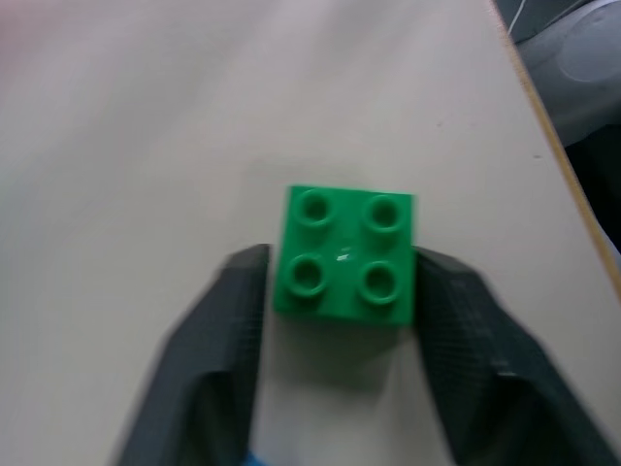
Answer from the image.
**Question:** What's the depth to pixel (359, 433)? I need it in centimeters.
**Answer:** Around 9.1cm

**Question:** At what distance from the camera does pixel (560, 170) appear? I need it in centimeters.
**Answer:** Around 10.8cm

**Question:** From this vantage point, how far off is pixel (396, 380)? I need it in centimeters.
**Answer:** Around 9.4cm

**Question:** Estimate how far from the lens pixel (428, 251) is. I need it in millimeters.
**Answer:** Around 94mm

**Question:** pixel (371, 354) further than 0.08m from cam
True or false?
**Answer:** True

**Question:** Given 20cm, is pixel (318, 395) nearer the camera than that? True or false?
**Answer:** True

